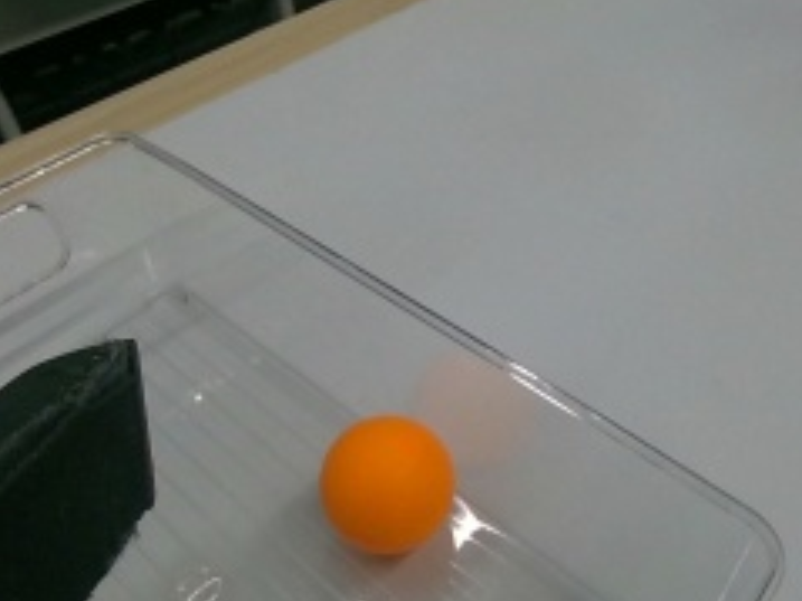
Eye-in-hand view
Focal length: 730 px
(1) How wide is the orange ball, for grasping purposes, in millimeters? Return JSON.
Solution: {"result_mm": 39}
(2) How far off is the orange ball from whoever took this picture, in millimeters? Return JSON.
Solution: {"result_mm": 207}
